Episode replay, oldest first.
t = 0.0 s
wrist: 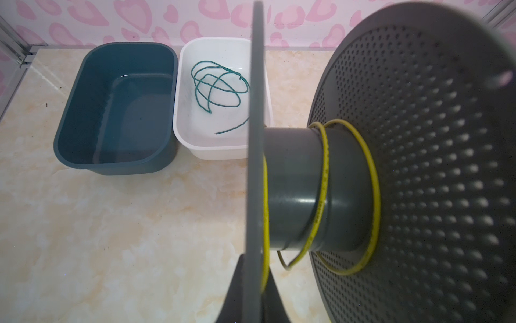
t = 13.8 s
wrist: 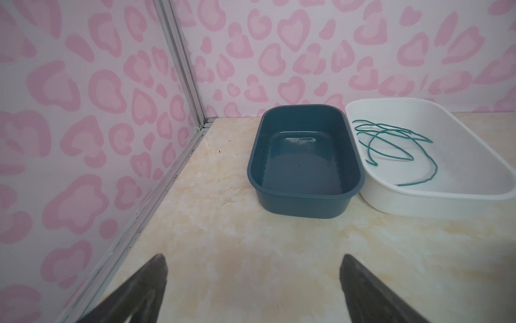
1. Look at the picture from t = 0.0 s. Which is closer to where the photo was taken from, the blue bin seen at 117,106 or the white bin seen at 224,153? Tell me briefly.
I'd say the white bin.
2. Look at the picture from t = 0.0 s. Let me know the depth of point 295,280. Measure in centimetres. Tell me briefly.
It's roughly 27.5 cm from the lens.
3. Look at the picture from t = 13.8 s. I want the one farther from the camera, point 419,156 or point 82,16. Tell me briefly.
Point 419,156 is further away.
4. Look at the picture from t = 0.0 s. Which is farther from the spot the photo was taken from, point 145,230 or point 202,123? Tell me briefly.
I'd go with point 202,123.
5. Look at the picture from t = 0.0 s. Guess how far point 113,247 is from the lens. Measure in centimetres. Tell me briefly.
The depth is 27.4 cm.
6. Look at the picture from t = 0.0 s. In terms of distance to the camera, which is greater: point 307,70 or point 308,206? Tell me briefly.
Point 307,70, it's more distant.
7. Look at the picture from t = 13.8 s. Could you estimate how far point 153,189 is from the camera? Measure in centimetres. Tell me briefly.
I'd estimate 43.7 cm.
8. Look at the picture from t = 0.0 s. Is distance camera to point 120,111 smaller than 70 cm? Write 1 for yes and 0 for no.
1
